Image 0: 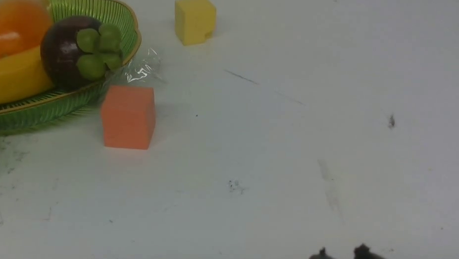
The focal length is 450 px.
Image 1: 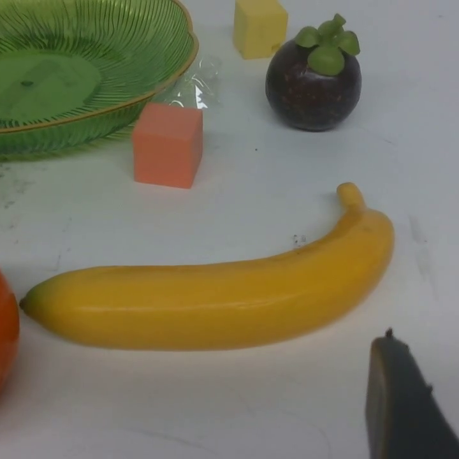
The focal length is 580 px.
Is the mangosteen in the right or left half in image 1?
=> right
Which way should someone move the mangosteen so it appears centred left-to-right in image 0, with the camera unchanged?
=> right
